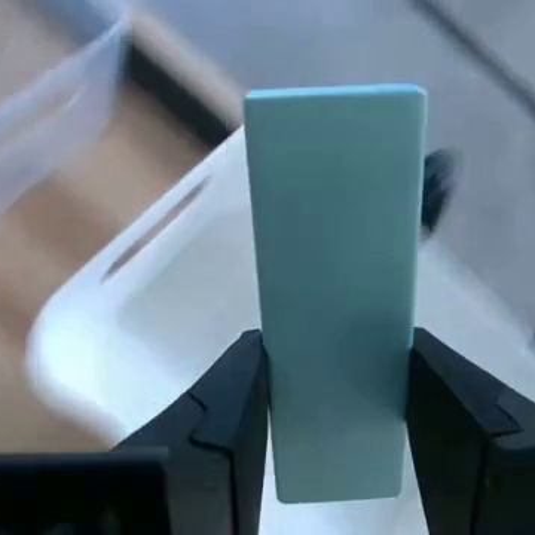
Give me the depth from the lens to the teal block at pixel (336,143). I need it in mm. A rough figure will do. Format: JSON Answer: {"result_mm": 76}
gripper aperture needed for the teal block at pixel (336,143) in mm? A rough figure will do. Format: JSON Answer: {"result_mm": 27}
